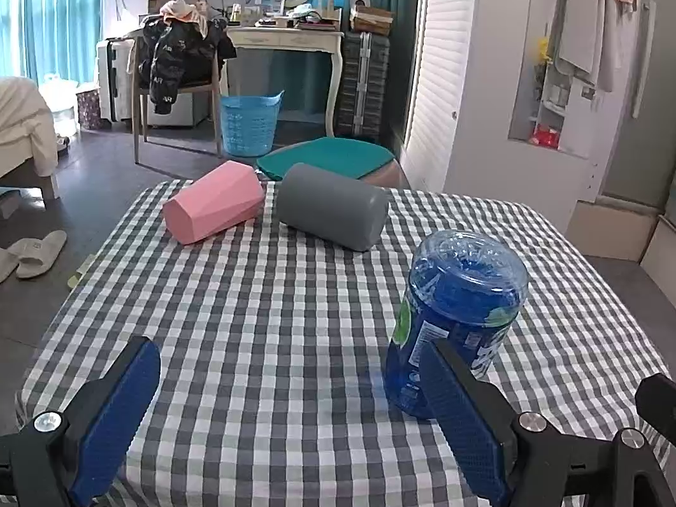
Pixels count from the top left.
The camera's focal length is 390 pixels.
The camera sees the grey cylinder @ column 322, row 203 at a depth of 39 centimeters.
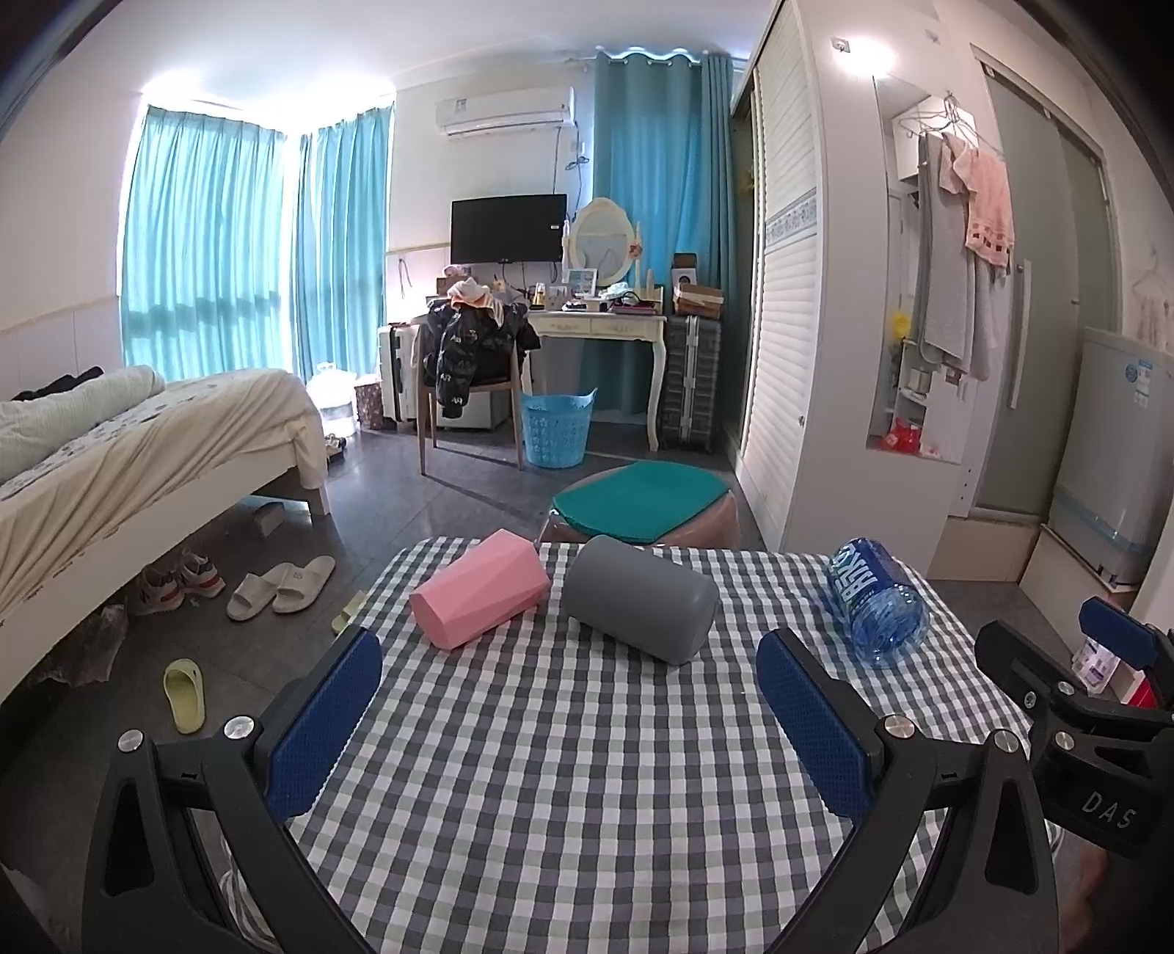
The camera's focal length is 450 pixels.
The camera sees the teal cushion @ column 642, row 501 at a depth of 69 centimeters.
